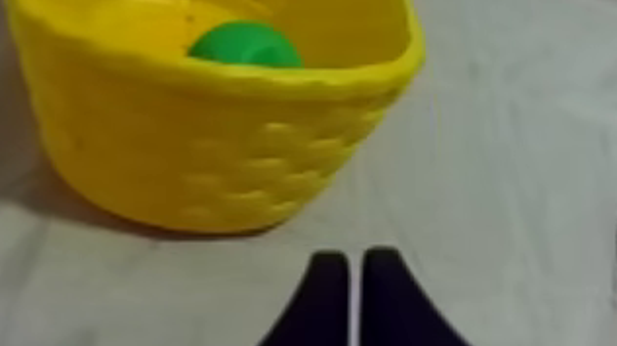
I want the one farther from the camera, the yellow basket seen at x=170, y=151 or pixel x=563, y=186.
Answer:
pixel x=563, y=186
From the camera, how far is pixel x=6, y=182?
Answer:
0.361 m
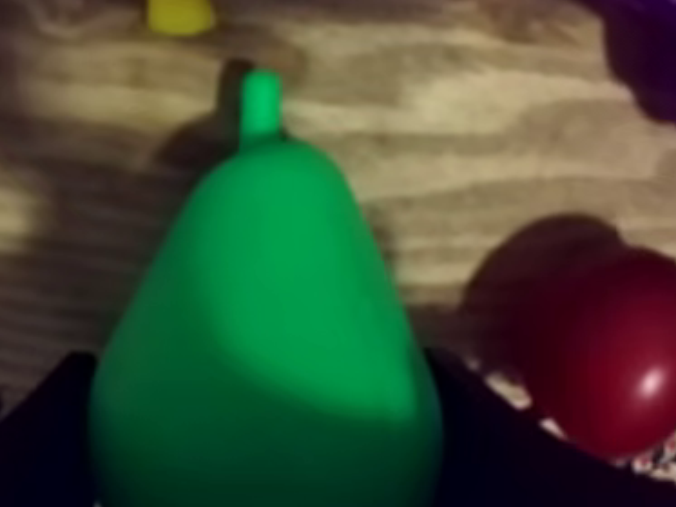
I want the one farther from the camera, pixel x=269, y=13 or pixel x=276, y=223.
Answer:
pixel x=269, y=13
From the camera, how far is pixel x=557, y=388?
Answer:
0.145 m
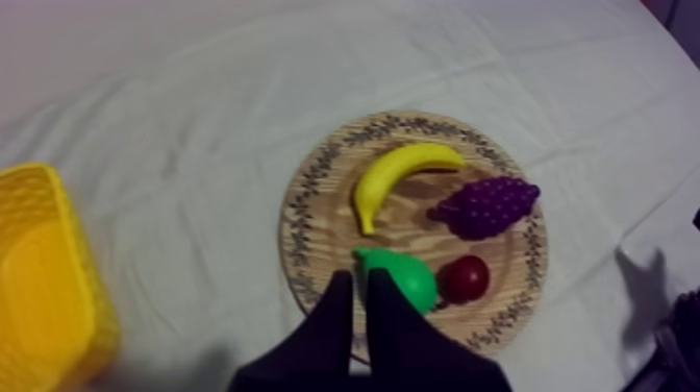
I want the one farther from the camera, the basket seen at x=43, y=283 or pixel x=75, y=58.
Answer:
pixel x=75, y=58
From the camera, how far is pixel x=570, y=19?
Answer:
0.715 m
